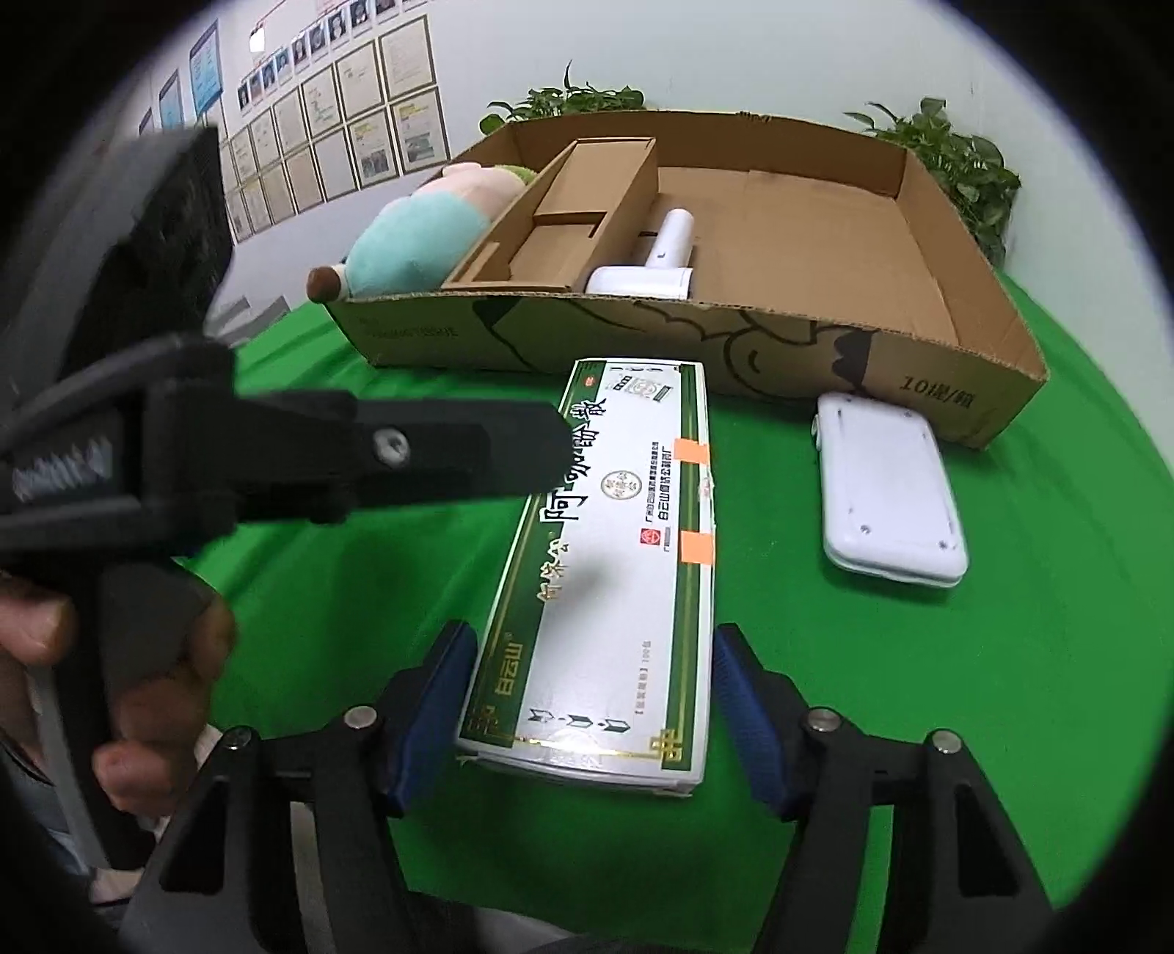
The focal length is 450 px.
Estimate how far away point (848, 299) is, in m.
0.255
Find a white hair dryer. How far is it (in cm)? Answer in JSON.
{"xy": [662, 276], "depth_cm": 21.0}
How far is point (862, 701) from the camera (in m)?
0.123
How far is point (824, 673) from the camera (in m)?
0.133
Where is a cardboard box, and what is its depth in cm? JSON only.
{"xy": [588, 684], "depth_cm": 10.3}
